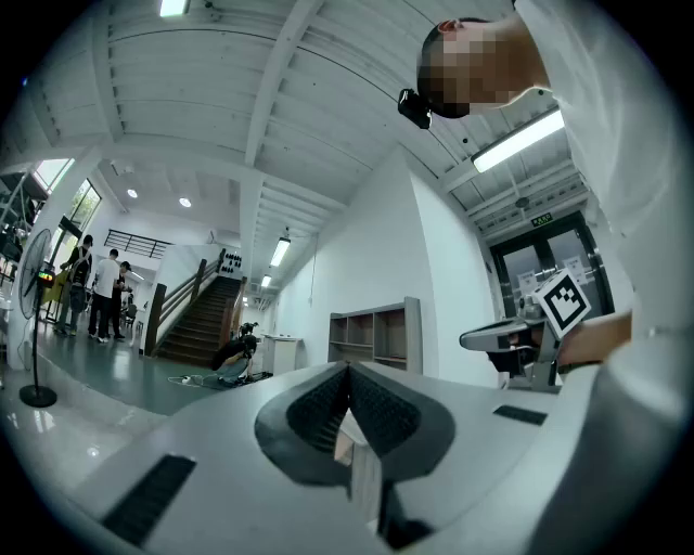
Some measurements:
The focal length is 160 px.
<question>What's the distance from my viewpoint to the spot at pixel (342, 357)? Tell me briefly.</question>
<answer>1.46 m from the camera.</answer>
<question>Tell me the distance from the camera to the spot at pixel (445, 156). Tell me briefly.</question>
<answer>Estimated at 1.40 m.</answer>
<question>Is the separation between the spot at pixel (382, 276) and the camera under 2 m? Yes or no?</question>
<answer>Yes.</answer>
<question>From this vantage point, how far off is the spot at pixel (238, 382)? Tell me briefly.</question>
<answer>I'd say 1.84 m.</answer>
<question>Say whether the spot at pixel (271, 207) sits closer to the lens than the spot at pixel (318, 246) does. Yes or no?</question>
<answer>Yes.</answer>
